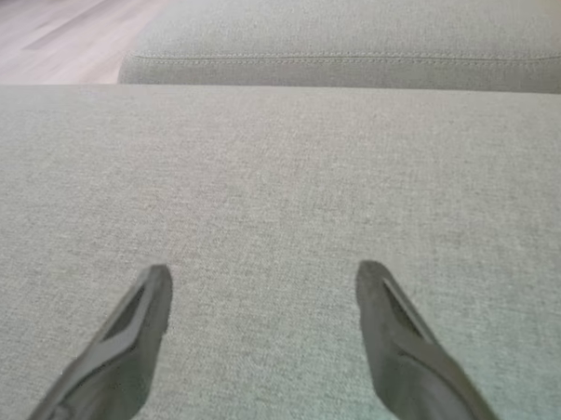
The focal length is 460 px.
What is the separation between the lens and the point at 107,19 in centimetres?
192.6

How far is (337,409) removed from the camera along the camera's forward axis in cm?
14.0

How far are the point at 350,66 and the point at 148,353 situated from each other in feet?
1.534

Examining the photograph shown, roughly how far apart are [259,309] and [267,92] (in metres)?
0.216

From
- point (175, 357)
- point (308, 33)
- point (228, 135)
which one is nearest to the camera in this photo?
point (175, 357)

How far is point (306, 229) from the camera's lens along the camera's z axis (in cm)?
20.5

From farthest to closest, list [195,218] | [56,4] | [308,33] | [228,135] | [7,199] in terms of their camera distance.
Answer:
[56,4] > [308,33] > [228,135] > [7,199] > [195,218]

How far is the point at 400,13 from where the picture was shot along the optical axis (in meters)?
0.530

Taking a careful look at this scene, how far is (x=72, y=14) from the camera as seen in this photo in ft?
6.718

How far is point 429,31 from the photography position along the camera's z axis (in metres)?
0.505

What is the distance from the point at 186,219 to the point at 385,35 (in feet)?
1.254

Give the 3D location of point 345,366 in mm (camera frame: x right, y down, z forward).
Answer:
(22, 52, 151)

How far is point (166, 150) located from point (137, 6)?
205.8 centimetres

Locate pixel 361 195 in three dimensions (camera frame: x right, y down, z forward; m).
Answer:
(0.038, -0.007, 0.222)

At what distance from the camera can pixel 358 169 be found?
0.791 feet

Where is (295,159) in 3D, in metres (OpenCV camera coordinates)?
(0.008, -0.027, 0.254)

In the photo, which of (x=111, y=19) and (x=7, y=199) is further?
(x=111, y=19)

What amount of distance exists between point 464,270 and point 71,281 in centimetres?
16.2

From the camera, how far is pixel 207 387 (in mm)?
149

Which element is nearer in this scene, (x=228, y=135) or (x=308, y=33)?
(x=228, y=135)

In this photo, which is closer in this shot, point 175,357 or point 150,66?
point 175,357

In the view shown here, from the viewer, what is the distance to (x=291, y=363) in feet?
0.502

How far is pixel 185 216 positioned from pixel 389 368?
15.4cm
